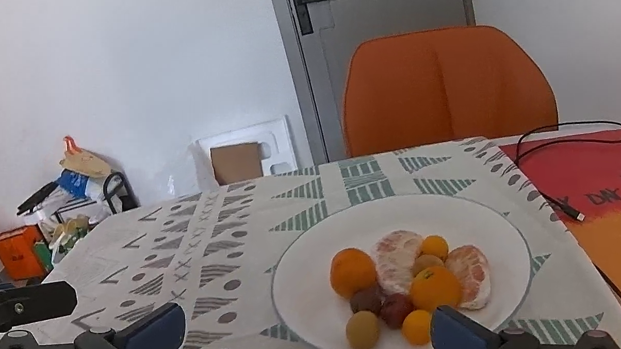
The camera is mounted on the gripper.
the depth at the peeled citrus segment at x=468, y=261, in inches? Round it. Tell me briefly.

Depth: 11 inches.

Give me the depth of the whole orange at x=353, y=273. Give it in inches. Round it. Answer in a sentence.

It's roughly 12 inches from the lens.

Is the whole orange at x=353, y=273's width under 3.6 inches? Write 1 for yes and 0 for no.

1

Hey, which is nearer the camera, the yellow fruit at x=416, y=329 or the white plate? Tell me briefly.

The yellow fruit, it seems.

